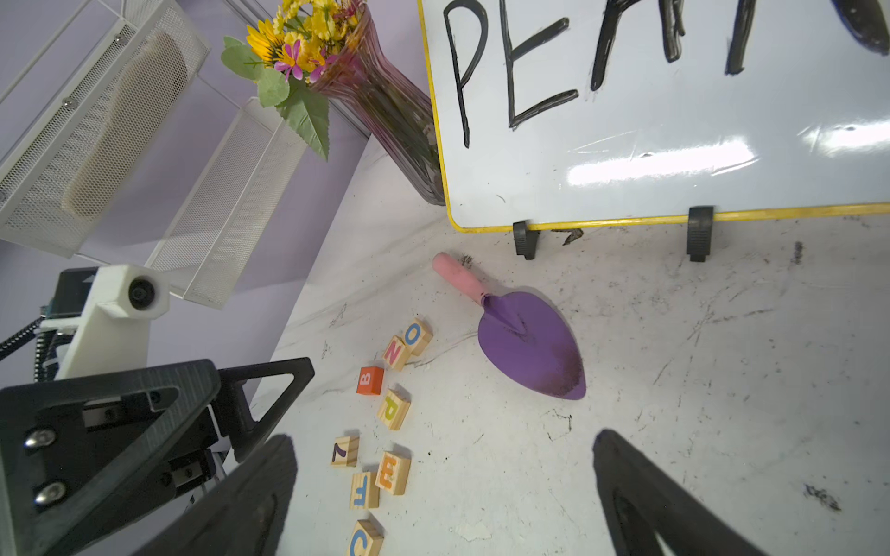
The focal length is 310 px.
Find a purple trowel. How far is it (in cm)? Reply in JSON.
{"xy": [526, 340], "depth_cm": 27.3}
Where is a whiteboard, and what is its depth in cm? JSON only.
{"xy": [681, 135], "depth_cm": 22.2}
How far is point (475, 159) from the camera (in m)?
0.35
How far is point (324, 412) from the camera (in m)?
0.44
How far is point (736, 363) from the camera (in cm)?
20.2
